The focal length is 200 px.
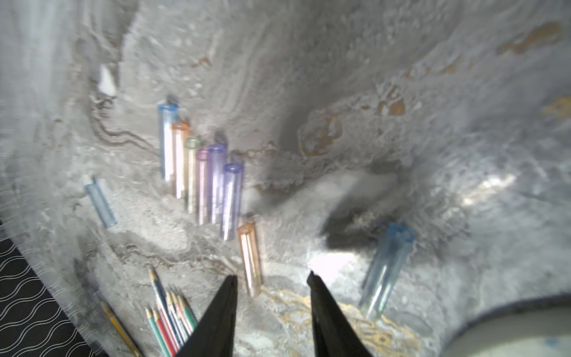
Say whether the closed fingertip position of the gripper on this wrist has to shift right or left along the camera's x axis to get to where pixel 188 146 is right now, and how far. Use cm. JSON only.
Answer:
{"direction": "left", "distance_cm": 5.4}

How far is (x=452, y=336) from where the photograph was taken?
8.9 cm

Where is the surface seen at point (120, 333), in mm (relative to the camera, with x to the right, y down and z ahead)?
(-277, 265, 355)

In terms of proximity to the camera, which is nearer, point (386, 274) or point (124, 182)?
point (386, 274)

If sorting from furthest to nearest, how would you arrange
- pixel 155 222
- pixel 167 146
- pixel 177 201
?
pixel 155 222, pixel 177 201, pixel 167 146

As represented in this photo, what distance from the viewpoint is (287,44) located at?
82 mm

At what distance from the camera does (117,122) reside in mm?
155

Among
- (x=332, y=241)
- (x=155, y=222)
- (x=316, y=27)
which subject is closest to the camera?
(x=316, y=27)

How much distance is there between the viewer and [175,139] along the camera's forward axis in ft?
0.395

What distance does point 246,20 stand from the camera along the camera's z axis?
8.6cm

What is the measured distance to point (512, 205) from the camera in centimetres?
6.6

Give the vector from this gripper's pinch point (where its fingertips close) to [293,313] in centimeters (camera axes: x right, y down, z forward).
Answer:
(1.1, 3.6, 3.8)

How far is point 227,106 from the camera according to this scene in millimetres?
105

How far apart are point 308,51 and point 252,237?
10.0 cm

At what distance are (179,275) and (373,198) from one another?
18.7 cm

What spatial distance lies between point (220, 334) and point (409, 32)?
0.372 ft

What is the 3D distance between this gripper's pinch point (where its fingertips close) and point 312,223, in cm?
3.4

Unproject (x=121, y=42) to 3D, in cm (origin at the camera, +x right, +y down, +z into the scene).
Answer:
(-9.7, -7.7, 12.5)

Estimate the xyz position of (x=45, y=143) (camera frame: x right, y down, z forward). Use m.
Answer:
(-0.275, -0.034, 0.236)

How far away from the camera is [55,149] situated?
0.227 m

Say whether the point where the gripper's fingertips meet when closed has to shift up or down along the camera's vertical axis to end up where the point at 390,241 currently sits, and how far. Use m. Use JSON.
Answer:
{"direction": "up", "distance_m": 0.025}

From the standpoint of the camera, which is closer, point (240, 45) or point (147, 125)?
point (240, 45)

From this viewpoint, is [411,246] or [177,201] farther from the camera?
[177,201]

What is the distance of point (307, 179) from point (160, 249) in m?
0.168

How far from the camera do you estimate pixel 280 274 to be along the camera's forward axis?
12.7cm

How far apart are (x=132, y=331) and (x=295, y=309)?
342 mm
